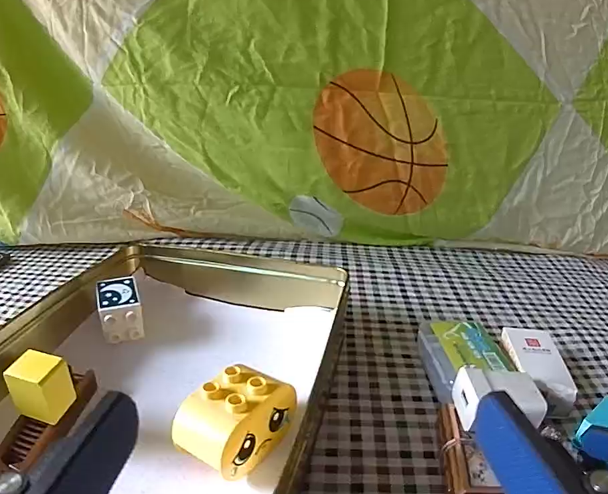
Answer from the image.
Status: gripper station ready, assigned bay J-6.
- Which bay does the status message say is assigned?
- The assigned bay is J-6.
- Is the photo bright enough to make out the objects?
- Yes, the scene is well lit and the objects are easy to make out.
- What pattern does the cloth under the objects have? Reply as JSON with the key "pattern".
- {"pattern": "checked"}
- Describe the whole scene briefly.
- An open tray with a gold-coloured rim holds a few toy blocks, and a group of small boxes and other items sits to its right. Behind them hangs a green and white cloth printed with sports balls. Dark and blue gripper tips show at the bottom of the view.
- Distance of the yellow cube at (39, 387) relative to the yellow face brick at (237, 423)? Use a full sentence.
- The direct distance between the yellow face brick at (237, 423) and the yellow cube at (39, 387) works out to 103mm.
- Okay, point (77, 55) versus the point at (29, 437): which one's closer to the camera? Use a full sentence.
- The nearer to the camera, of point (77, 55) and the point at (29, 437), is the point at (29, 437).
